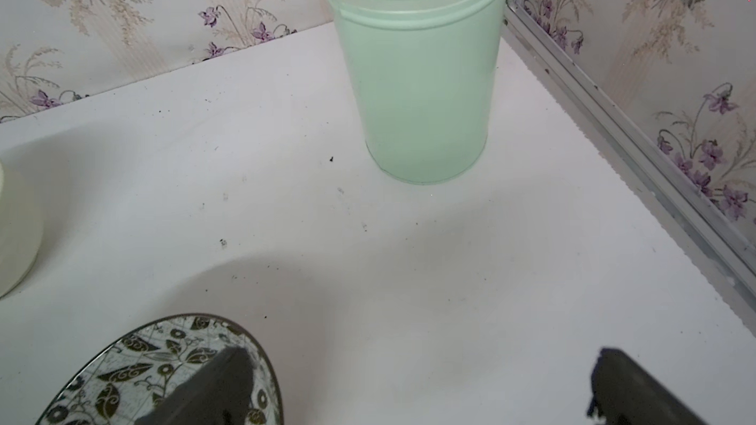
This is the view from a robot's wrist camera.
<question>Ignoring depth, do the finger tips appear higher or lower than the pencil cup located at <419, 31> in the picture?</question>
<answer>Lower.</answer>
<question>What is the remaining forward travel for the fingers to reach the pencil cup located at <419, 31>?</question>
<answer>4.8 in.</answer>
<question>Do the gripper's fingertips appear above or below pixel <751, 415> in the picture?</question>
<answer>Above.</answer>
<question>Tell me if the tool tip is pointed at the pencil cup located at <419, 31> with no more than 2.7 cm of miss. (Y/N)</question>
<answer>N.</answer>
